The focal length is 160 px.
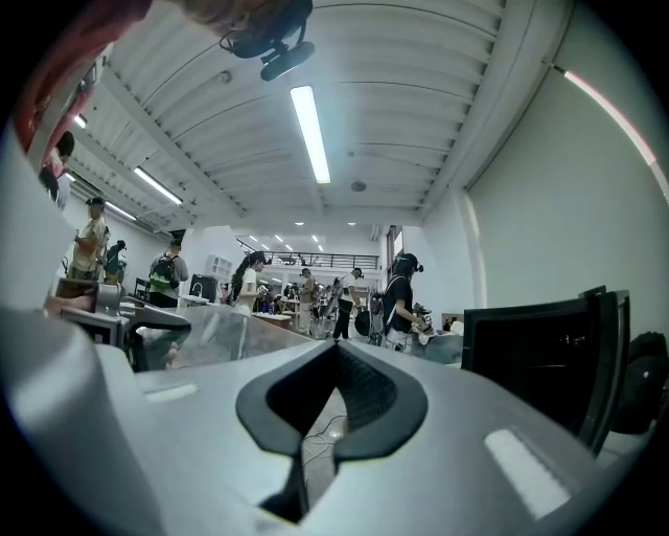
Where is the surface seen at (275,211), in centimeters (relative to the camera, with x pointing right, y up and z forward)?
(-135.3, 118.2, 323.4)

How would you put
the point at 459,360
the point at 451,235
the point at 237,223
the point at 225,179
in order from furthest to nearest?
1. the point at 237,223
2. the point at 225,179
3. the point at 451,235
4. the point at 459,360

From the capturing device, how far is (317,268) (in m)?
5.044

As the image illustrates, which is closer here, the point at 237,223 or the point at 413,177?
the point at 413,177

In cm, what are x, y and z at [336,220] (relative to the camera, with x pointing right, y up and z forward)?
(-1.8, 89.5, 303.5)

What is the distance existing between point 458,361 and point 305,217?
130.10 inches

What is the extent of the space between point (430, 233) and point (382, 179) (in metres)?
1.243

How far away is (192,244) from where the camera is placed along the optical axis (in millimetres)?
3634

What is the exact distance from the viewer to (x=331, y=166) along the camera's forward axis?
6.670ft

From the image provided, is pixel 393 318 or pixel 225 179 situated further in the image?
pixel 225 179

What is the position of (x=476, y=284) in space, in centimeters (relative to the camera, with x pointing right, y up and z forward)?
(148.5, -19.8, 135.4)

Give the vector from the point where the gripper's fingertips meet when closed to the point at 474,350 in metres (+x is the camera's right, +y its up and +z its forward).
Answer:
(0.381, -0.177, 0.211)

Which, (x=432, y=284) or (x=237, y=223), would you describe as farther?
(x=237, y=223)

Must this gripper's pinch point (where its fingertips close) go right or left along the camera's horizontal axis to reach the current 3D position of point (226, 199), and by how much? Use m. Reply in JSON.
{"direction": "left", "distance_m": 2.287}

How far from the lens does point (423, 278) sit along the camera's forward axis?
8.838 feet

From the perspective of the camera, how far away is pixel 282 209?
319.5 centimetres

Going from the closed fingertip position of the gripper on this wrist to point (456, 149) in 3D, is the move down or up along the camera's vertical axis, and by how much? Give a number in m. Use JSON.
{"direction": "up", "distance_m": 1.429}

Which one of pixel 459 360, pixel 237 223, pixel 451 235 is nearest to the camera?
pixel 459 360

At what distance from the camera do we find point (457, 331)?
1.287 m

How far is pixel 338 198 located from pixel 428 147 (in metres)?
1.671

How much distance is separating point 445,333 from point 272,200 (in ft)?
11.520

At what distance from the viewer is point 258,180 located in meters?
2.354

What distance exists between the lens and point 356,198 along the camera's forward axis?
270.0cm

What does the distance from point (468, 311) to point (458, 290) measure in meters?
1.681

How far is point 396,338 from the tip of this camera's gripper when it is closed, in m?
1.495

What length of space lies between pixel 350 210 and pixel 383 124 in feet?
5.707

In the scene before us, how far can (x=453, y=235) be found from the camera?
178.2cm
